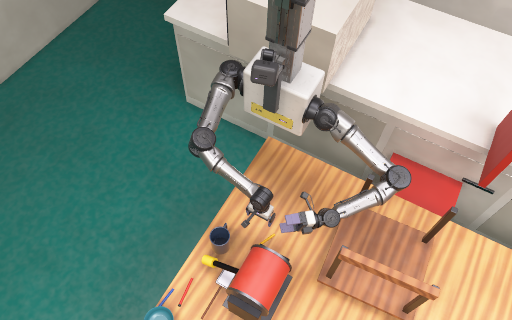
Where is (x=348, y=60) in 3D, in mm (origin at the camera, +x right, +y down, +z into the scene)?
(538, -579, 2488)

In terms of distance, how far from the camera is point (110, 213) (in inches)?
113.75

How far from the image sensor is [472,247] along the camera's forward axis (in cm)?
199.6

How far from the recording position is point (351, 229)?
77.80 inches

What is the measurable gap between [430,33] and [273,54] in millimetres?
1578

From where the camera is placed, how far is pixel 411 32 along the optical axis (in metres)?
2.63

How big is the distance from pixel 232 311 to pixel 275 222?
0.46 meters

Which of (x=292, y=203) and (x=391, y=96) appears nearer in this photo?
(x=292, y=203)

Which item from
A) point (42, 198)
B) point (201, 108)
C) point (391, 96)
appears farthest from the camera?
point (201, 108)

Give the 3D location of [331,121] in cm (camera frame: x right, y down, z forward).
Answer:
(30.6, -15.6, 173.5)

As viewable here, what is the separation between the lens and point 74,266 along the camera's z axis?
2694 mm

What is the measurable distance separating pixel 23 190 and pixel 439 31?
9.644 ft

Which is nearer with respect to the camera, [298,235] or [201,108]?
[298,235]

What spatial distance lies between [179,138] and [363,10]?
1.60 m

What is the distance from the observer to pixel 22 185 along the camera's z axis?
117.53 inches

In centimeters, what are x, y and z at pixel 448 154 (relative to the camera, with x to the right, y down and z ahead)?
(107.8, -3.1, 239.5)

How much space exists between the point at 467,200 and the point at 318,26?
145.3 centimetres

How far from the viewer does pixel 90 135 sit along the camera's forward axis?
322.0 centimetres

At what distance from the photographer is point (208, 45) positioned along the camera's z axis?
2.73 metres

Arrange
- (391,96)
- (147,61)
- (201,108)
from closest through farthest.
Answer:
(391,96) < (201,108) < (147,61)

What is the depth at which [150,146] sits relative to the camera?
318.0 cm

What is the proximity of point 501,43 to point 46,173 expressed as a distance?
3116 millimetres
